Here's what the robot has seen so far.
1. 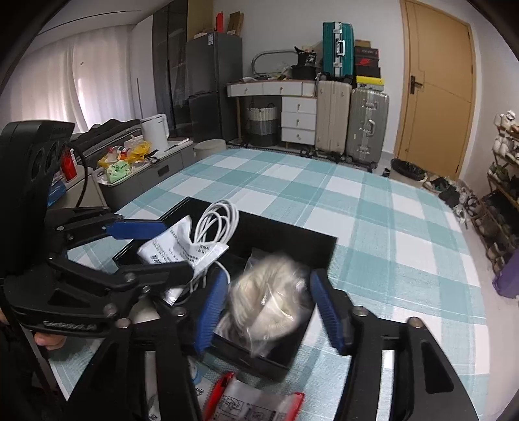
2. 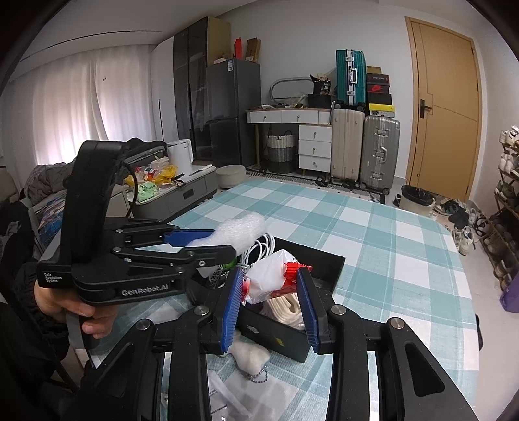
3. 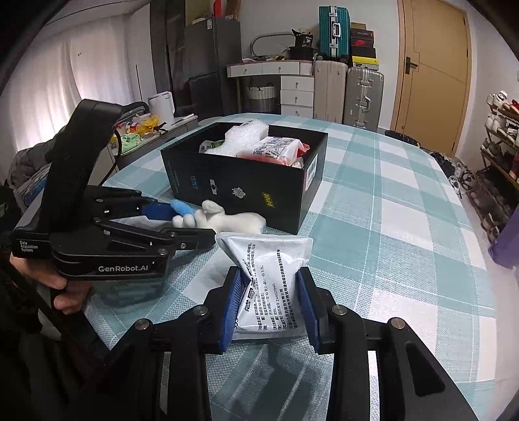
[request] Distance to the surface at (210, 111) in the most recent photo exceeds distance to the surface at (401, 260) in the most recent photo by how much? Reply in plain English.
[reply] Something like 193.5 cm.
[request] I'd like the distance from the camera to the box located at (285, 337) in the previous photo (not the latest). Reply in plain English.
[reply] Close to 16.8 cm.
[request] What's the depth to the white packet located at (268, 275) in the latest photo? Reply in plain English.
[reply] It's about 12.0 cm away.
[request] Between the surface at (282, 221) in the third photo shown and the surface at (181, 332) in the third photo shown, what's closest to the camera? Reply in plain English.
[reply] The surface at (181, 332) in the third photo shown, I think.
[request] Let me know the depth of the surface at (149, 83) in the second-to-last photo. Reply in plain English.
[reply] That's 233.9 cm.
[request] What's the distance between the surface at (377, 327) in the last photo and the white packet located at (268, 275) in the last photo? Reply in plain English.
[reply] Around 7.1 cm.
